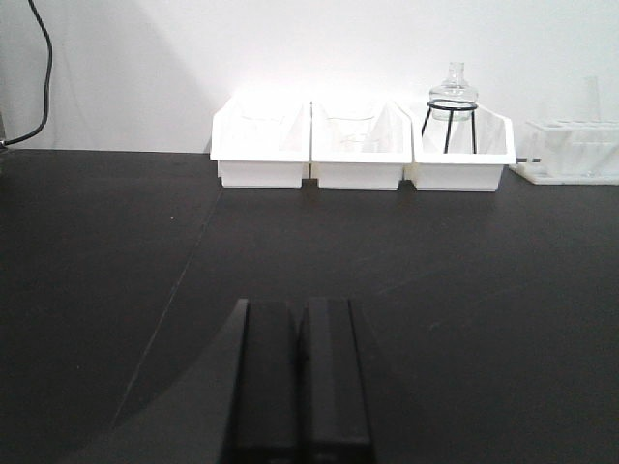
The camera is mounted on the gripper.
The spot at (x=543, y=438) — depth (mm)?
Maybe 321 mm.

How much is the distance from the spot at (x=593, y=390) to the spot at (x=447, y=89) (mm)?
It's about 503 mm.

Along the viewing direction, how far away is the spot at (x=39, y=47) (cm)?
About 86 cm.

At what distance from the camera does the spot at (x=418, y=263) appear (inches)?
It's about 21 in away.

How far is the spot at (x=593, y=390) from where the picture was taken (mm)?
365 mm from the camera.

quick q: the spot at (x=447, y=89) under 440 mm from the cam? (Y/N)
N

